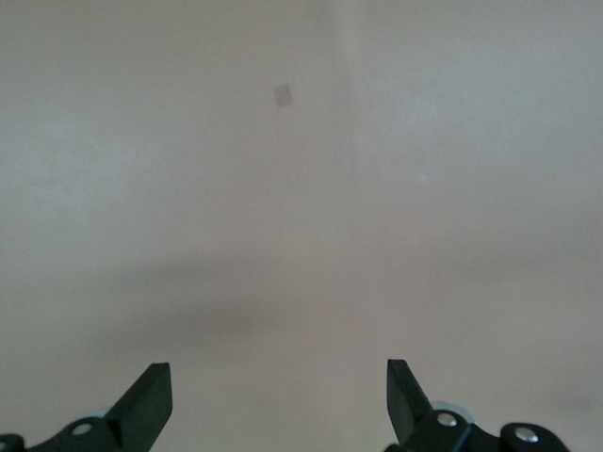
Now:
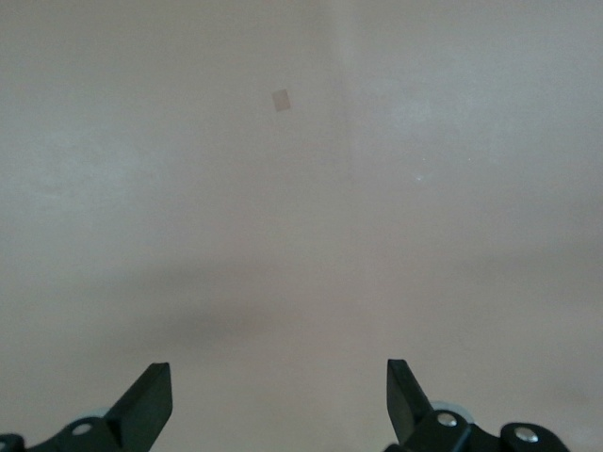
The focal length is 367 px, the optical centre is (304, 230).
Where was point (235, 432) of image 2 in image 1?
[231, 434]
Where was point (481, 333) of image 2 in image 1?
[483, 337]
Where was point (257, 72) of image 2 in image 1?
[259, 66]
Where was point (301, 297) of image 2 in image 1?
[301, 297]
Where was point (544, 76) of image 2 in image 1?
[553, 75]
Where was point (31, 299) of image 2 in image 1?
[23, 296]
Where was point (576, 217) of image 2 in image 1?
[582, 220]
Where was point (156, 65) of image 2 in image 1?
[155, 57]
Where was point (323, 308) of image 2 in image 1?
[323, 309]
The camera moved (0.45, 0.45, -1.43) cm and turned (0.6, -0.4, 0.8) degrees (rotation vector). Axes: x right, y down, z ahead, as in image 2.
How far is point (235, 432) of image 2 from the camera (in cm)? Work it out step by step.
Same point in image 1: (231, 434)
Lens distortion: small
With the camera's turn undone = (231, 434) rotated by (-0.6, 0.4, -0.8) degrees = (236, 440)
Shift in y = 440 − 432 = 8 px, too small to triangulate
Depth by eye ≈ 63.7 cm
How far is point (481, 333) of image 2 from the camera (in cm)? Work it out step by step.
Same point in image 1: (483, 337)
Lens distortion: small
With the camera's turn undone = (483, 337) rotated by (-0.6, 0.4, -0.8) degrees = (488, 339)
Shift in x = 488 − 481 = 7 px, too small to triangulate
Depth by eye ≈ 60.8 cm
